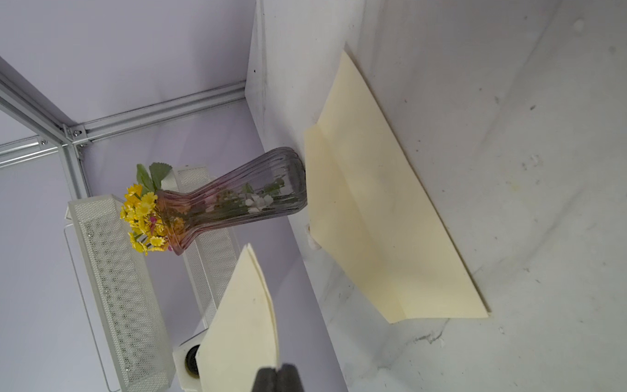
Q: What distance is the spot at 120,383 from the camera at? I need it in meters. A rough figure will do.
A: 0.44 m
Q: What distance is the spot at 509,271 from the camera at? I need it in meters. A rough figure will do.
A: 0.20 m
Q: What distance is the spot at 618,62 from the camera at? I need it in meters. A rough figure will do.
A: 0.13 m
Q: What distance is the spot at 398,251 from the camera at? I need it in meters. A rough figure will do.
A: 0.30 m
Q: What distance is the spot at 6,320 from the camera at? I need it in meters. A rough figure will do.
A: 0.52 m
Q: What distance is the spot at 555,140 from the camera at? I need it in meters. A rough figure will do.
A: 0.16 m
